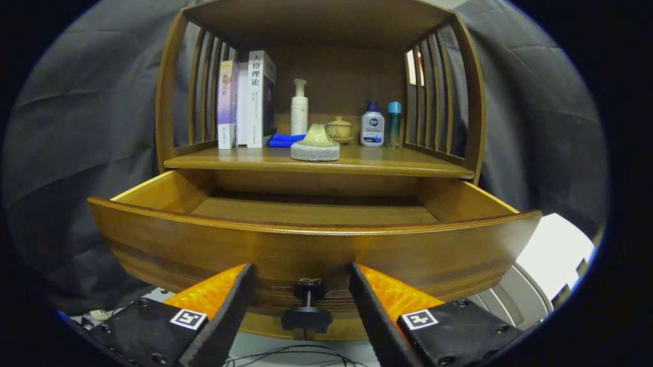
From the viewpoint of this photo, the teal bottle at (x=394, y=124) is 51cm away.
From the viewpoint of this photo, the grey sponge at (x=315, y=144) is 29cm away.
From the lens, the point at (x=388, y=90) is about 56cm away.
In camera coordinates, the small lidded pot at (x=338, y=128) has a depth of 51cm.
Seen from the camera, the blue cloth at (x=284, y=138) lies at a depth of 44cm.
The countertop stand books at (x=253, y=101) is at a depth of 40cm.
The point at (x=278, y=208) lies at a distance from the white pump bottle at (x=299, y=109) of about 28cm.
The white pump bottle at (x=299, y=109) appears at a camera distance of 48cm.
